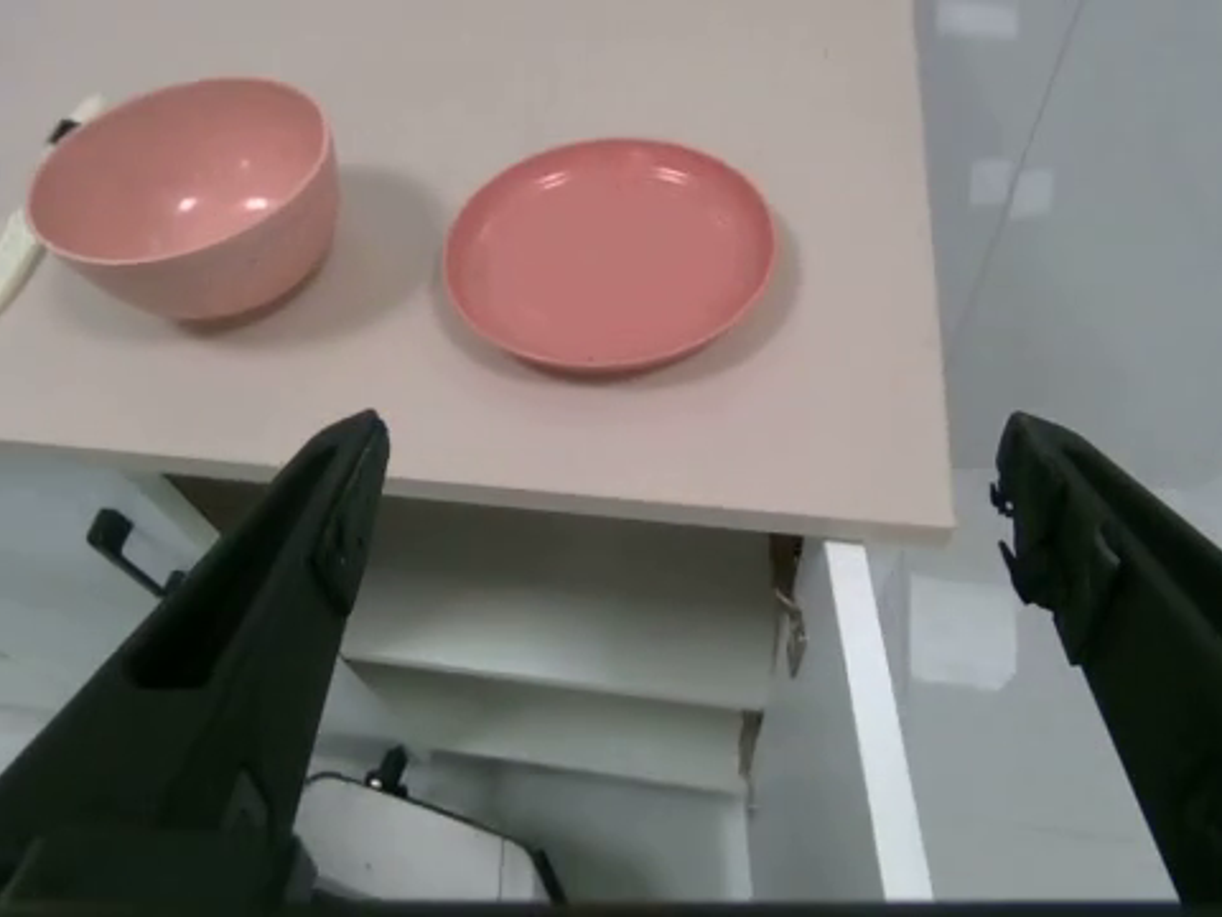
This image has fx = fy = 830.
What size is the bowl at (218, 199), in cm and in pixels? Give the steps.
Actual size ≈ 14.6 cm
Opposite edges: (34, 230), (338, 180)
Apparent size = √((338 − 34)² + (230 − 180)²) = 308 px
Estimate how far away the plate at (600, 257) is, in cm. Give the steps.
Actual size ≈ 16.9 cm
Opposite edges: (444, 257), (777, 257)
Apparent size = 777 − 444 = 333 px
Distance from the camera = focal length × actual size ÷ apparent size = 830 × 16.9 ÷ 333 = 42.1 cm
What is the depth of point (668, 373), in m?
0.39
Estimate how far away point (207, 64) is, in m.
0.59
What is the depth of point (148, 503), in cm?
45.8
